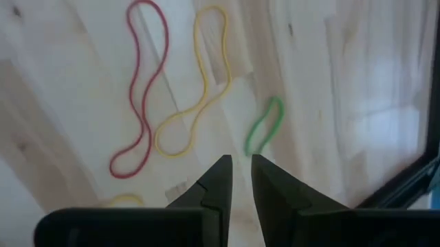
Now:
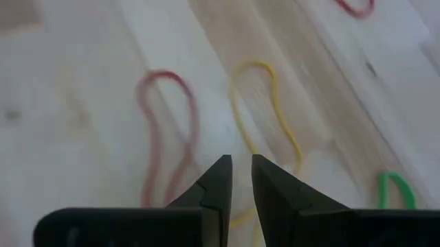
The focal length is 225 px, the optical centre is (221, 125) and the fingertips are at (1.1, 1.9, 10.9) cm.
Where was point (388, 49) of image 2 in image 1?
[306, 16]
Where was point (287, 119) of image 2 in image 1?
[227, 53]
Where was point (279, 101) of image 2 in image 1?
[225, 40]
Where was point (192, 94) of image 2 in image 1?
[167, 23]
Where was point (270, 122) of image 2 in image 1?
[217, 54]
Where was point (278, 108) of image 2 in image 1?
[224, 45]
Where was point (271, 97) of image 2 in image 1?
[221, 36]
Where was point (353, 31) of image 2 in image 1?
out of view
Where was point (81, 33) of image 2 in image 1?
out of view
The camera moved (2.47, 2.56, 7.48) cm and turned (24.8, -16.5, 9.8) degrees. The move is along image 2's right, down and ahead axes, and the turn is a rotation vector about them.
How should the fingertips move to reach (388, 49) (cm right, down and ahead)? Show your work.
In image 1: (306, 16)
Lens distortion: small
Without the rotation = (306, 16) rotated by (-24.8, 16.5, -9.8) degrees = (361, 95)
Parallax in y = 95 − 49 = 46 px
Pixels from centre = 95 − 125 = -30 px
Depth = (focal length × move down − pixels from centre × move ahead) ÷ parallax = (225 × 2.56 − (-30) × 7.48) ÷ 46 = (576 − (-224.4)) ÷ 46 = 800.4 ÷ 46 = 17.4 cm
Right of the camera ≈ 13.1 cm
Down from the camera ≈ -6.0 cm
Offset = (right, down, depth) − fingertips = (13.1, -6.0, 17.4) − (1.1, 1.9, 10.9) = (12.0, -7.9, 6.5) cm
Between the fingers? no
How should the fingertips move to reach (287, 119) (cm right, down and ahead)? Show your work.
In image 1: (227, 53)
Lens distortion: small
Without the rotation = (227, 53) rotated by (-24.8, 16.5, -9.8) degrees = (289, 146)
Parallax in y = 146 − 119 = 27 px
Pixels from centre = 146 − 125 = 21 px
Depth = (focal length × move down − pixels from centre × move ahead) ÷ parallax = (225 × 2.56 − 21 × 7.48) ÷ 27 = (576 − 157.08) ÷ 27 = 418.92 ÷ 27 = 15.5 cm
Right of the camera = (x − centre x) × depth ÷ focal length = (287 − 221) × 15.5 ÷ 225 = 4.5 cm
Down from the camera = (y − centre y) × depth ÷ focal length = (119 − 125) × 15.5 ÷ 225 = -0.4 cm
Offset = (right, down, depth) − fingertips = (4.5, -0.4, 15.5) − (1.1, 1.9, 10.9) = (3.4, -2.3, 4.6) cm
Between the fingers? no
